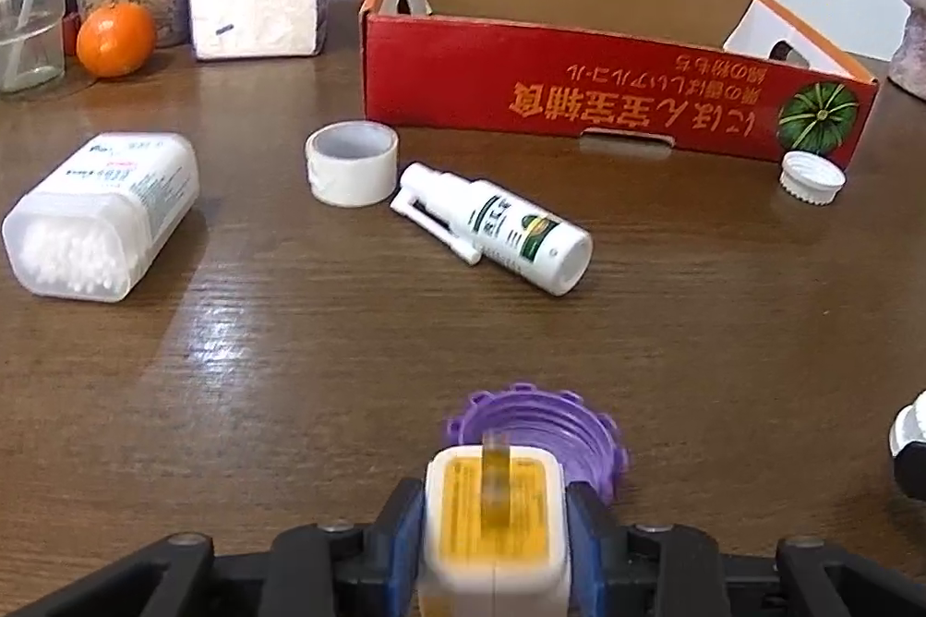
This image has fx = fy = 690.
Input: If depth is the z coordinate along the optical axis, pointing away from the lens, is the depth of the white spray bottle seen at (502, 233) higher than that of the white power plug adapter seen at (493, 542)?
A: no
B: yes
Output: B
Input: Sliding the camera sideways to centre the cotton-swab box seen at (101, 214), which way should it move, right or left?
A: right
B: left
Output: B
